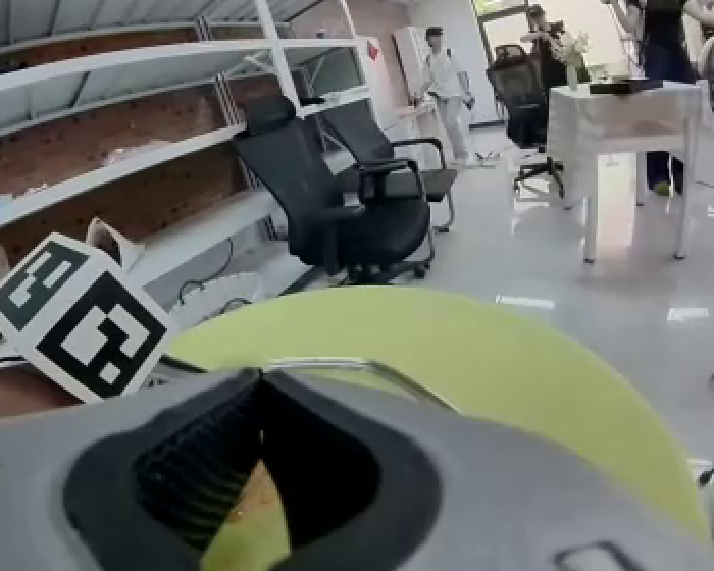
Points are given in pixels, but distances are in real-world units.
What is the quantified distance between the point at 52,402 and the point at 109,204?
1.712 meters

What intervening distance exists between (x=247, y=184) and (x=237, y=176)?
0.097m

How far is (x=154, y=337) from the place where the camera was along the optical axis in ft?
0.483

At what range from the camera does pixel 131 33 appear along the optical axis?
1.080 metres

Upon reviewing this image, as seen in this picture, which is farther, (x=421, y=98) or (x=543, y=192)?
(x=421, y=98)

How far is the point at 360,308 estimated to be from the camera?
0.418 meters

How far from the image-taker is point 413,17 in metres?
4.368

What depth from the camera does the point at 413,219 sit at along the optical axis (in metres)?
1.334

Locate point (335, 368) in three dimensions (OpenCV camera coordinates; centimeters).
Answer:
(-2.0, 8.6, 33.0)

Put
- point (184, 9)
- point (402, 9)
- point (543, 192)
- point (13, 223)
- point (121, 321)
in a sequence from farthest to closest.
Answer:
point (402, 9) > point (543, 192) > point (184, 9) > point (13, 223) > point (121, 321)

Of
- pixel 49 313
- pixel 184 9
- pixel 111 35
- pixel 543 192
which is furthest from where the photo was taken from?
pixel 543 192

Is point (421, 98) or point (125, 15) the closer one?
point (125, 15)

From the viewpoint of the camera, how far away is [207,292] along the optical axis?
1256 mm

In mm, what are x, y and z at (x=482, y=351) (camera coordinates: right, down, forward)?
(125, 67, 323)

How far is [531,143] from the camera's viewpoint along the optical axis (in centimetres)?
227.4

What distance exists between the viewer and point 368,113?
6.378ft

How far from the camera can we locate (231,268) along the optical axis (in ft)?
6.309

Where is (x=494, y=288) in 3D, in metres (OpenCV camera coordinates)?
(0.688, 0.031, 1.600)

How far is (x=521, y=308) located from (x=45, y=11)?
2.541m

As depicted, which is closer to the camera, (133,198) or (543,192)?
(133,198)

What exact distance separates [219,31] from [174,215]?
4.633 ft

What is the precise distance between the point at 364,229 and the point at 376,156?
70.4 cm

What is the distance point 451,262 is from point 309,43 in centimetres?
160.1
